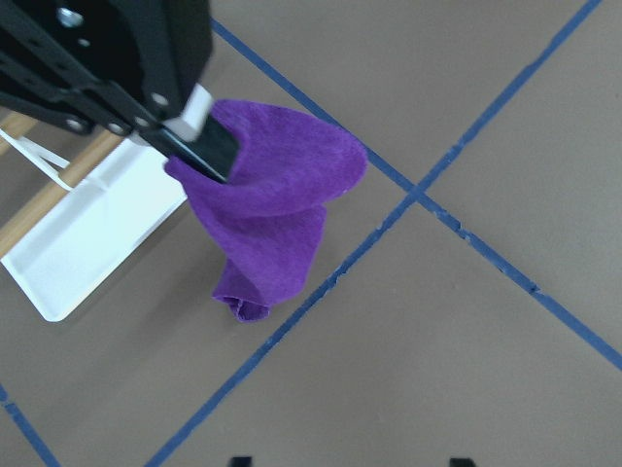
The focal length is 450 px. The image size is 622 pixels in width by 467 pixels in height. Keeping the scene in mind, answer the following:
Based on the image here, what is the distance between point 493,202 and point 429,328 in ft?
0.406

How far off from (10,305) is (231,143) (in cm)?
36.5

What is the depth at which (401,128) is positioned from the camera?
16.57 inches

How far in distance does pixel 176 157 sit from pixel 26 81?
5.8cm

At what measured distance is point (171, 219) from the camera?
0.432 metres

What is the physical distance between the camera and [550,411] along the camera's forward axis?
352 millimetres

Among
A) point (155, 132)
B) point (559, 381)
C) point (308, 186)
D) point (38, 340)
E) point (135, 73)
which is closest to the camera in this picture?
point (135, 73)

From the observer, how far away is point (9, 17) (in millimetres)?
125

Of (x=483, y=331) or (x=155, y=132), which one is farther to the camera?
(x=483, y=331)

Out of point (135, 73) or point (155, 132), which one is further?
point (155, 132)

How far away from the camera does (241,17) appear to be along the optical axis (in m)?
0.472

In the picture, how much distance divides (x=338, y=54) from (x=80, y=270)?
1.078ft

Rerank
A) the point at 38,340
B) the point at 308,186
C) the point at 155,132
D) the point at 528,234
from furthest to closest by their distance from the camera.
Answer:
the point at 38,340
the point at 528,234
the point at 308,186
the point at 155,132

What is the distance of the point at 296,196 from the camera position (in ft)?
0.711

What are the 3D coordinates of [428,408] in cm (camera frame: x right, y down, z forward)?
(9.4, 14.3, 36.5)

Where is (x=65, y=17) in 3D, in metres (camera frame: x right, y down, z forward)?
(-0.072, -0.063, 0.131)

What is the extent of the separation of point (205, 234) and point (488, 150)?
271mm

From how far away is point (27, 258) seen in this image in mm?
441

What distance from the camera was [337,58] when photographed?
44.6cm

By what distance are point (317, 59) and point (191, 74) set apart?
321 millimetres

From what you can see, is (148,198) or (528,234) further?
(148,198)

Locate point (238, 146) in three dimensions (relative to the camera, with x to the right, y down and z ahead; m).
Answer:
(-0.033, -0.039, 0.204)

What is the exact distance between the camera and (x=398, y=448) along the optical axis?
0.361m
